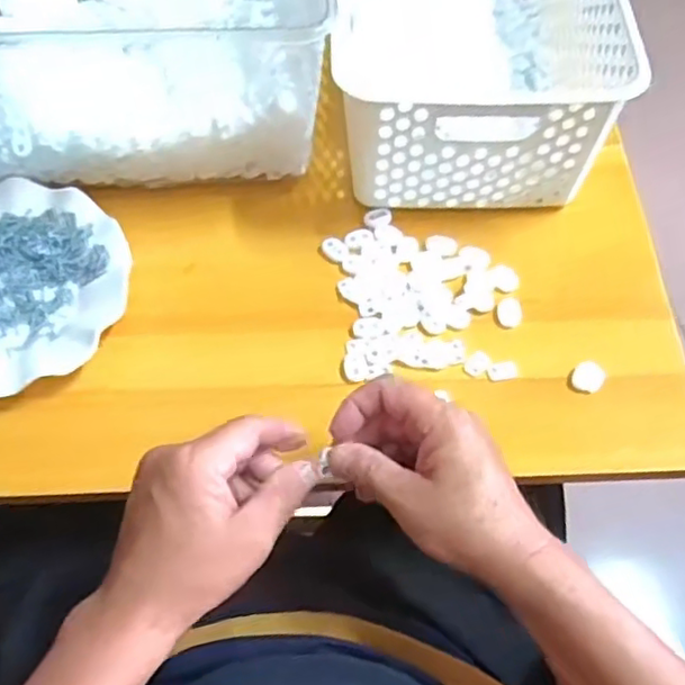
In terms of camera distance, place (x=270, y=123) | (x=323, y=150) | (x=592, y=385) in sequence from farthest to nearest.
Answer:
(x=323, y=150), (x=270, y=123), (x=592, y=385)

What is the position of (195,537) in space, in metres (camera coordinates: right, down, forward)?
(-0.073, 0.097, 0.336)

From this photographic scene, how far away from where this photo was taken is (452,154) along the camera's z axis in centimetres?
52.5

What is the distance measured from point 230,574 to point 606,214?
424mm

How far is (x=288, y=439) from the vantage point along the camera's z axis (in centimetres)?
40.5

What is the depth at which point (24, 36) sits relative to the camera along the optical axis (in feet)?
2.135

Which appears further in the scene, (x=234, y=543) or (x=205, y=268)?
(x=205, y=268)

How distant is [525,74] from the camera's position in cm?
63.2

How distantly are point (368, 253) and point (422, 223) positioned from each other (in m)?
0.057

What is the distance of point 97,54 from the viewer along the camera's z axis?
640mm

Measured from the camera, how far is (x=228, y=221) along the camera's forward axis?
0.573 m

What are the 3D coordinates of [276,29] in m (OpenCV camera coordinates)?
(-0.054, -0.247, 0.630)

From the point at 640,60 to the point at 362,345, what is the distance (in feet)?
0.853

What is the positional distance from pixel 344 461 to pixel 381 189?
0.246 metres

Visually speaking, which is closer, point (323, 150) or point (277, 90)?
point (277, 90)

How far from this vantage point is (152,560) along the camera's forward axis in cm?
33.4

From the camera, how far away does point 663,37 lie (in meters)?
1.858

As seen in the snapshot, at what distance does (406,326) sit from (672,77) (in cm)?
168.9

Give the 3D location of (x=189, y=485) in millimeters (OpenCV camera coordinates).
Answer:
(-76, 72, 343)

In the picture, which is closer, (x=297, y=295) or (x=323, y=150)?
(x=297, y=295)

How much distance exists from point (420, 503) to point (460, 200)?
0.286 m

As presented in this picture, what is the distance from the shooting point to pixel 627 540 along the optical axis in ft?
3.731

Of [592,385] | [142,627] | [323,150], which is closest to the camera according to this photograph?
[142,627]
